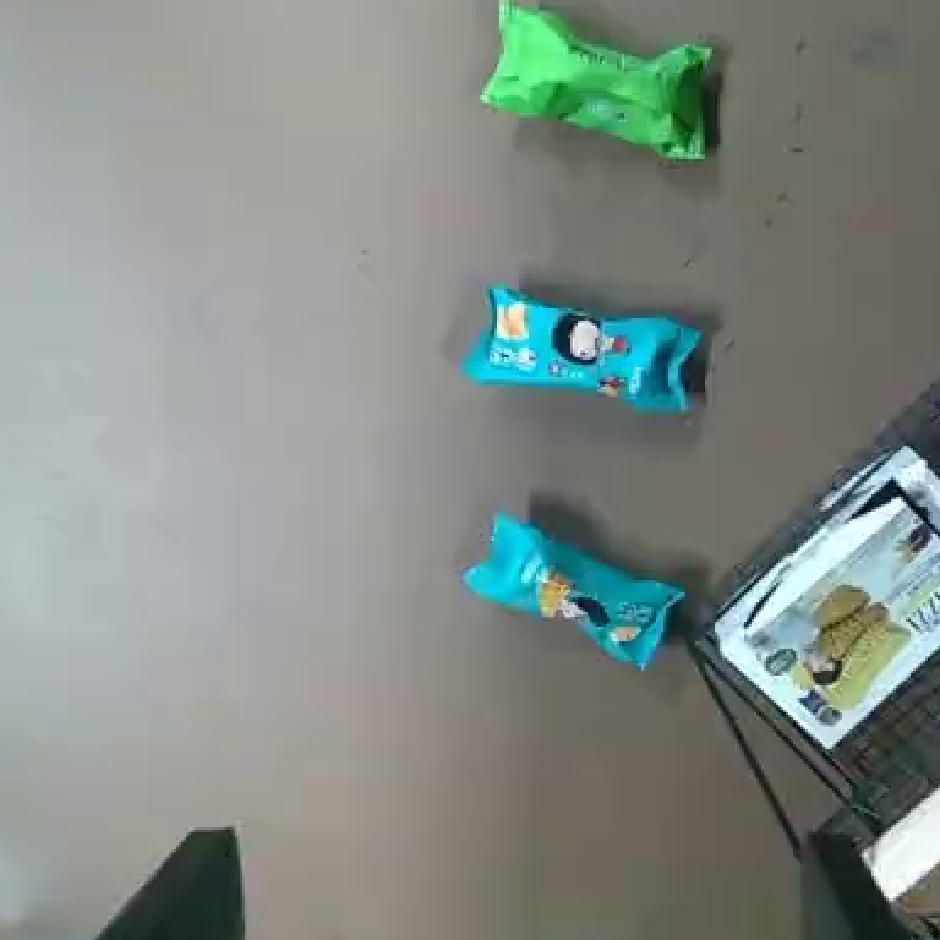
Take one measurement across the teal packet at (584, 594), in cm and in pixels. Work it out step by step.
Real size: about 11.4 cm
Opposite edges: (489, 551), (663, 631)
Size in pixels = sqrt((663 - 489)^2 + (631 - 551)^2) = 192 px
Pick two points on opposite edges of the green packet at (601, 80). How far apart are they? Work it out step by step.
Real size: about 11.3 cm
Opposite edges: (500, 56), (703, 105)
Size in pixels = sqrt((703 - 500)^2 + (105 - 56)^2) = 209 px
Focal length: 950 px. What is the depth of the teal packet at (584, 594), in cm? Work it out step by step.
Distance from the camera = focal length * real size / size in pixels = 950 * 11.4 / 192 = 56.4 cm
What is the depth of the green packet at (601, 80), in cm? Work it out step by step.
Distance from the camera = focal length * real size / size in pixels = 950 * 11.3 / 209 = 51.4 cm
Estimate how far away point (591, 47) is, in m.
0.511
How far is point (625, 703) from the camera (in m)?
0.614
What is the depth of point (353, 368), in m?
0.573
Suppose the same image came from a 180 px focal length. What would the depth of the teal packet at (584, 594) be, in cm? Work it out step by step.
Distance from the camera = focal length * real size / size in pixels = 180 * 11.4 / 192 = 10.7 cm
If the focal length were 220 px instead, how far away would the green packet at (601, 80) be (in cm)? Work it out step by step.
Distance from the camera = focal length * real size / size in pixels = 220 * 11.3 / 209 = 11.9 cm
